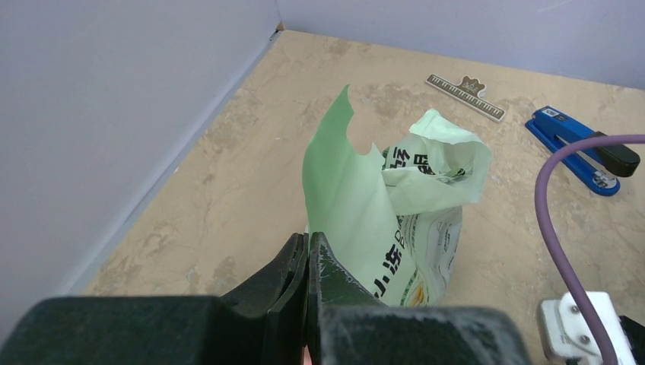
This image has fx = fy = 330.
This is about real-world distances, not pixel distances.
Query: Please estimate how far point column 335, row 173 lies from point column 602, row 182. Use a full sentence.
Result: A straight line from point column 335, row 173 to point column 602, row 182 would be 47.1cm long.
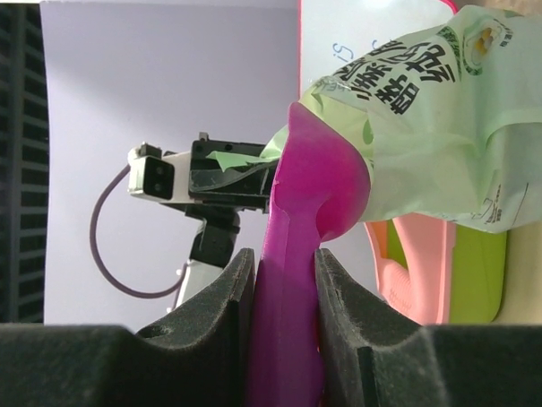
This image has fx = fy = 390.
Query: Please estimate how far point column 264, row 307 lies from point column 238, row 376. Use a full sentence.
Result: A straight line from point column 264, row 307 to point column 238, row 376 would be 3.0cm long.
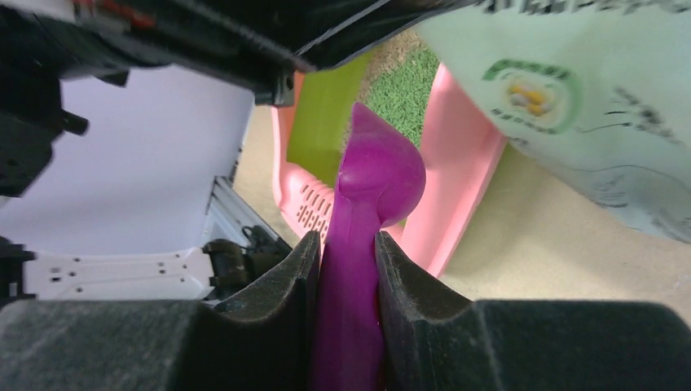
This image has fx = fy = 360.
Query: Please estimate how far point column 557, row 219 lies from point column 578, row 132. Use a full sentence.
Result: A straight line from point column 557, row 219 to point column 578, row 132 would be 18.4cm long.
